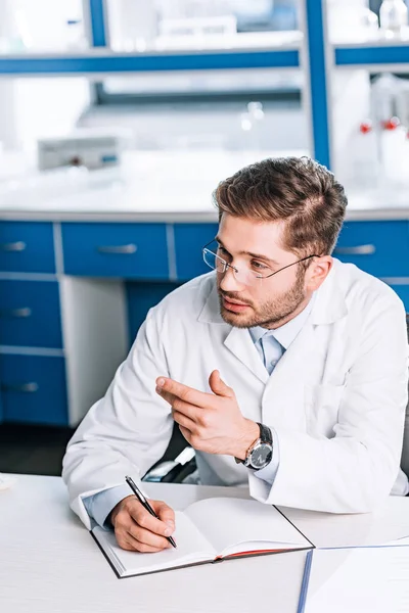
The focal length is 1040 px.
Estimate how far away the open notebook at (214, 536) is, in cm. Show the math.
Edge pixels: (99, 546), (286, 518)
Real size ~ 27.5 cm
Apparent size = sqrt((286 - 99)**2 + (546 - 518)**2) = 189 px
Depth = focal length * real size / apparent size = 1040 * 27.5 / 189 = 151.3 cm
